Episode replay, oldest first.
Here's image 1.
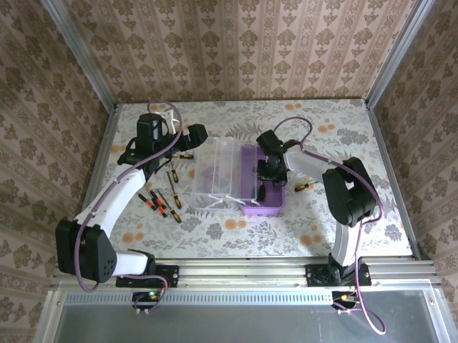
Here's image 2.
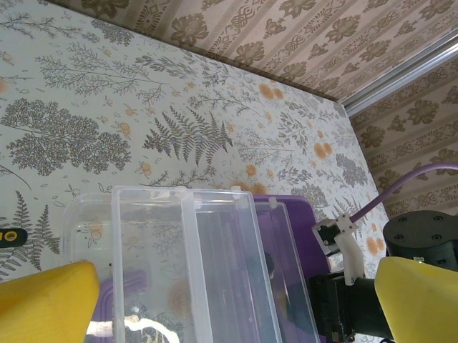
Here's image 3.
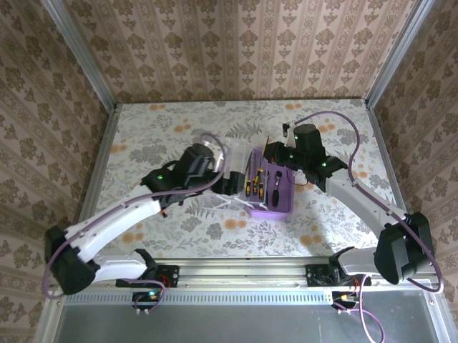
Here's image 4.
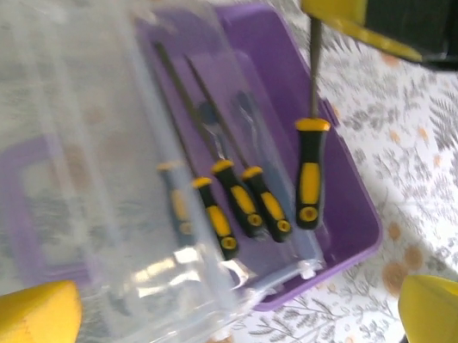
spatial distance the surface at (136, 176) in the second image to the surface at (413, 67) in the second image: 74 centimeters
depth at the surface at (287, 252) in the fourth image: 25 centimeters
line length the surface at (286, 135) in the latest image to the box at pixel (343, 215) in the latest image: 11 centimeters
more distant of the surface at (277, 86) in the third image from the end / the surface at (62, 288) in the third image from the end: the surface at (277, 86) in the third image from the end
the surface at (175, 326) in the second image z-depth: 30 centimeters
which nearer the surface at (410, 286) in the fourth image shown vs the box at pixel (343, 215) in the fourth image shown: the surface at (410, 286) in the fourth image shown
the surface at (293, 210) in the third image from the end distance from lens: 41 centimeters
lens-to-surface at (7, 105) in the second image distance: 28 centimeters
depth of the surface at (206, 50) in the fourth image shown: 29 centimeters
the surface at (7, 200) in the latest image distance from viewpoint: 27 centimeters
